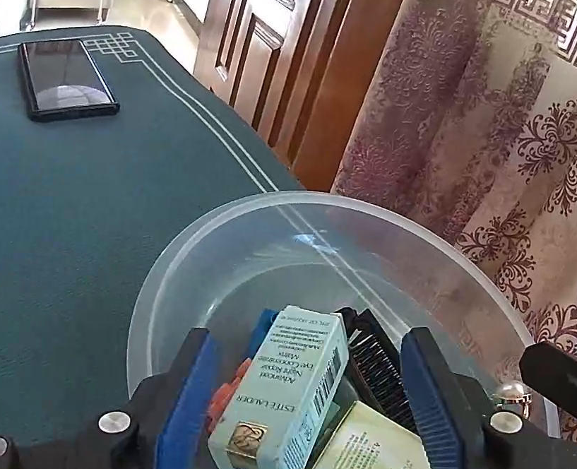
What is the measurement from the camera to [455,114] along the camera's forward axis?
45.3 cm

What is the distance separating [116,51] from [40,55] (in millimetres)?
91

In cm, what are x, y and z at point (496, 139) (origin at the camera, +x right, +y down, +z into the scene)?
(22.8, -10.4, 43.2)

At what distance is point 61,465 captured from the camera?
64 mm

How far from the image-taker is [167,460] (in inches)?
2.81

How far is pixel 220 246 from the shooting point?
0.217 m

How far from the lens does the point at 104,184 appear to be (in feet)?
0.879

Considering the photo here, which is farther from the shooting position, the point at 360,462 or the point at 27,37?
the point at 27,37

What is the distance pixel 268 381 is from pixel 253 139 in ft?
0.835

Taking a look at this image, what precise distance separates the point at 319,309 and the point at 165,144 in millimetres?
174

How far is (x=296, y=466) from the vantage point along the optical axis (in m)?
0.128

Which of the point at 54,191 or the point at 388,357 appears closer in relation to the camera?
the point at 388,357

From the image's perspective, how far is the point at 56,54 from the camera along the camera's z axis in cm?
36.5

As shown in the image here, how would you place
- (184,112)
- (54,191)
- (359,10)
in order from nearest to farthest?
(54,191)
(184,112)
(359,10)

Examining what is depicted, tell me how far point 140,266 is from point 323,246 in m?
0.110

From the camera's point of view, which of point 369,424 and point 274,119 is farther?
point 274,119

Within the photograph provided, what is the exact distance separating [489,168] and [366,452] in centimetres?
40.2

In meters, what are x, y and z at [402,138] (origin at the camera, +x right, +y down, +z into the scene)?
(0.131, -0.110, 0.481)

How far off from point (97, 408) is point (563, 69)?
488 mm

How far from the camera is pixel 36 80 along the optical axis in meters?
0.322

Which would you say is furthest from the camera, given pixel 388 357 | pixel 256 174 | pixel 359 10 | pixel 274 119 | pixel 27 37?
pixel 274 119

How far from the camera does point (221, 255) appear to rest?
8.55 inches

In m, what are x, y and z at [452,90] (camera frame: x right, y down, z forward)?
(0.190, -0.167, 0.461)
